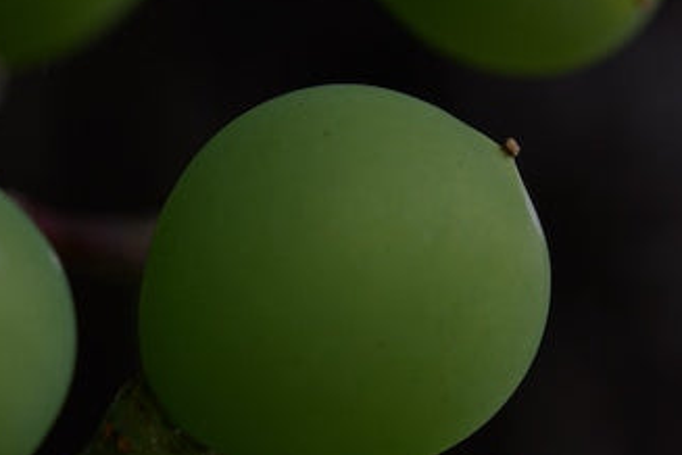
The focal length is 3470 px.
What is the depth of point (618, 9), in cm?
15.4
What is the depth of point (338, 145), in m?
0.12
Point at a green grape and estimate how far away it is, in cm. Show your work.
Pixel: (341, 286)
Endpoints: (157, 391), (520, 182)
Size in pixels = sqrt((520 - 157)**2 + (391 - 182)**2) = 419 px
True size ~ 1.5 cm
Depth = focal length * true size / size in pixels = 3470 * 1.5 / 419 = 12.4 cm
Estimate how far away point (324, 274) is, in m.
0.12
